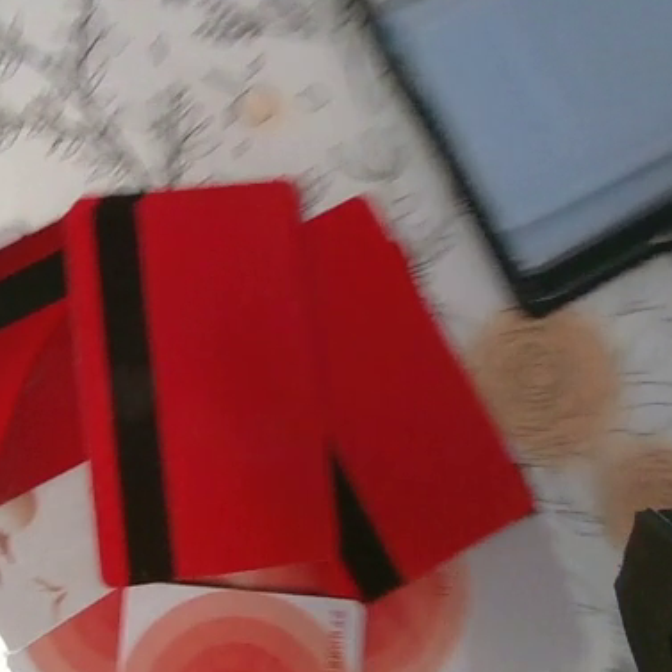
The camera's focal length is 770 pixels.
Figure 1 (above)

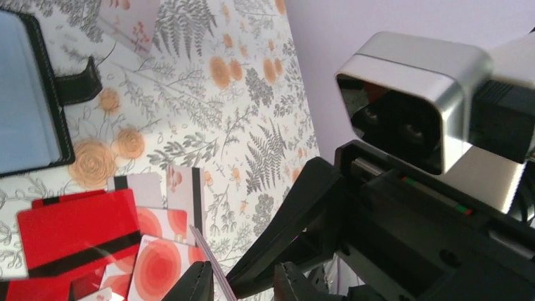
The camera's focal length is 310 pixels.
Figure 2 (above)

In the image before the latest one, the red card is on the left.
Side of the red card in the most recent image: left.
